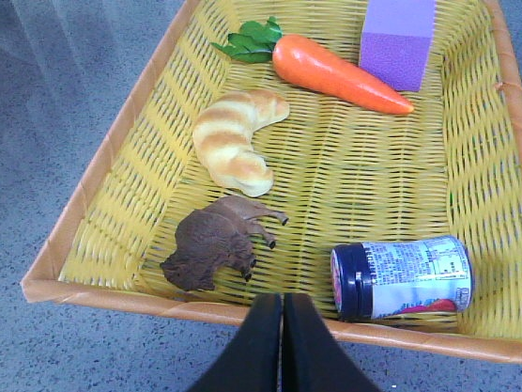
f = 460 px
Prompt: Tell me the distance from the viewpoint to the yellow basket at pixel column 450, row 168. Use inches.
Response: 15.0 inches

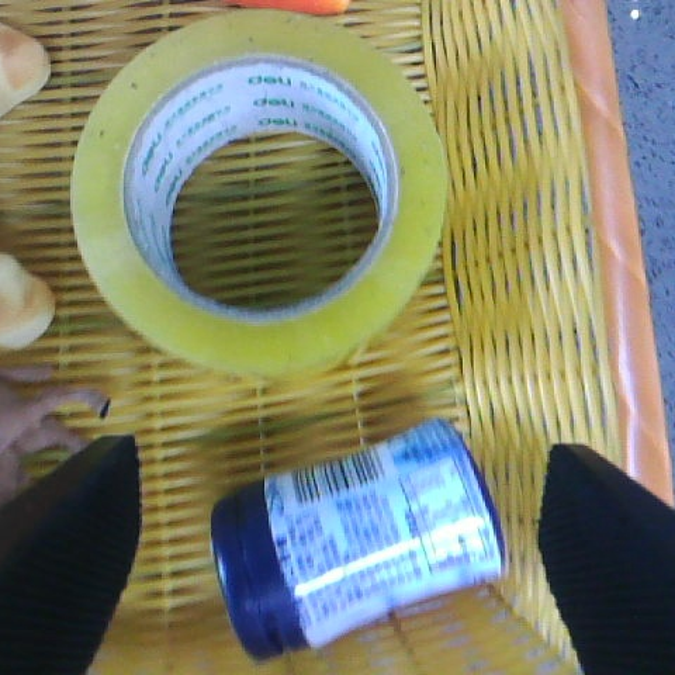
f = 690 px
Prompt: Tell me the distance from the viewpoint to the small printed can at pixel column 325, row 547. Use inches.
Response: 7.6 inches

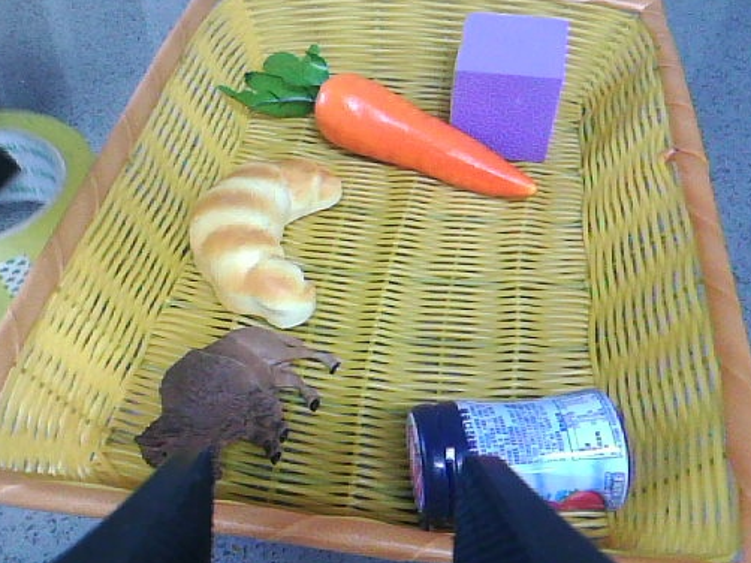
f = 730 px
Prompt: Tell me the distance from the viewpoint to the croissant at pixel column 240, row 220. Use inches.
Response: 14.5 inches

